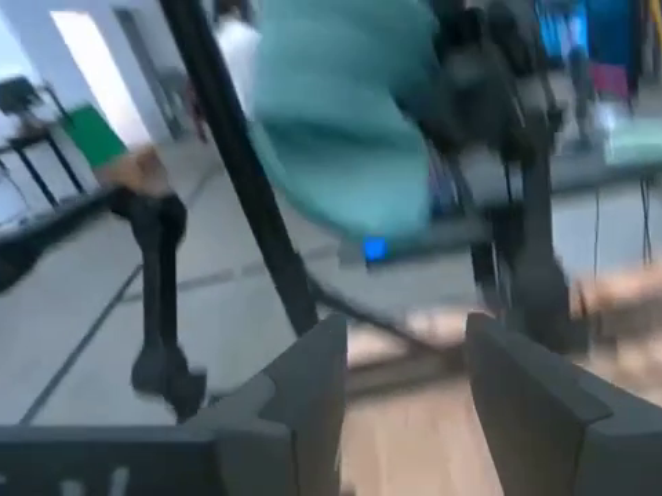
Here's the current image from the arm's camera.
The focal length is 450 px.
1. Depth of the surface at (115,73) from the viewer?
roughly 558.4 cm
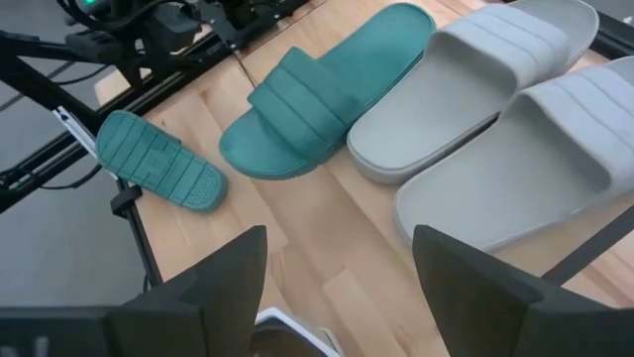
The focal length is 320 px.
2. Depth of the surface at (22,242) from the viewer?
roughly 177.7 cm
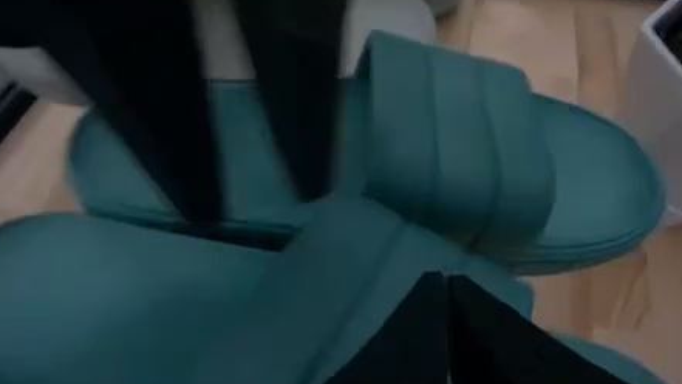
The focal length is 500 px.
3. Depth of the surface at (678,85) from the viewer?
roughly 30.4 cm
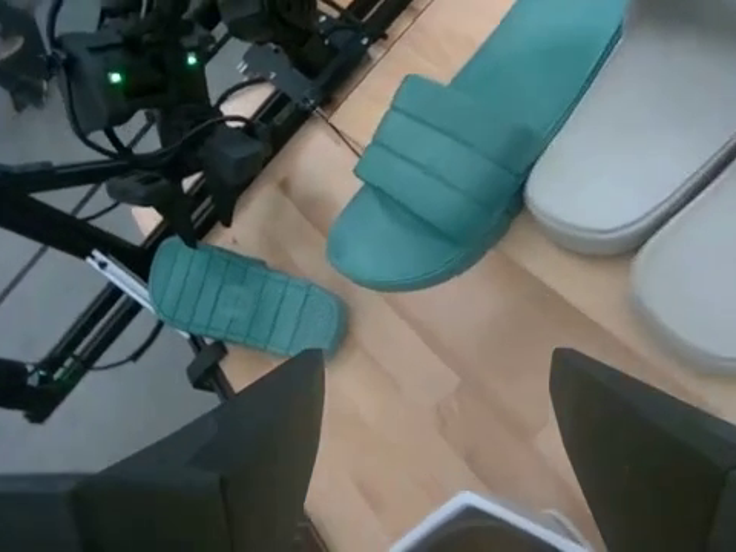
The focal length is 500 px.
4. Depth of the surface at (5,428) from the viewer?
roughly 235.5 cm
